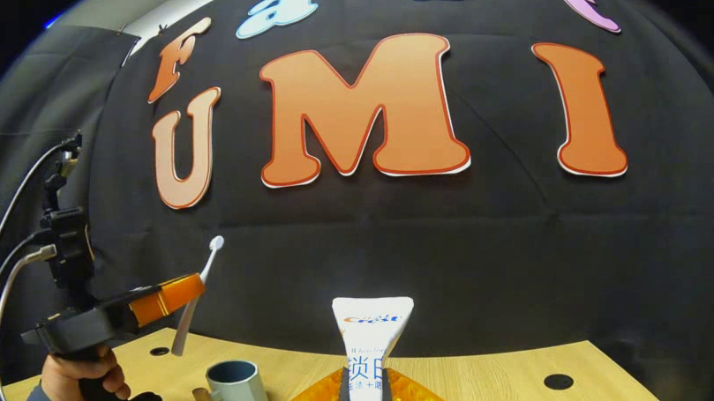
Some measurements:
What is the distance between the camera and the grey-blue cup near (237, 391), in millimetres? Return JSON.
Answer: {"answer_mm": 238}
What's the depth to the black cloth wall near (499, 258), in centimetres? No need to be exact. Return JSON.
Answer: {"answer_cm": 39}
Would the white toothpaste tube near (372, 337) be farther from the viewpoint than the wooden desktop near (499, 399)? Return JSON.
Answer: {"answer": false}
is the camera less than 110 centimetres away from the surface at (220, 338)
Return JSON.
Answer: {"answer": true}
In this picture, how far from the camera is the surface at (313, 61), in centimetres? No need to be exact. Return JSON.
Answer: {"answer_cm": 48}
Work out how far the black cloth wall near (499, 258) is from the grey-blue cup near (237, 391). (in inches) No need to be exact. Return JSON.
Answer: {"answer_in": 17}
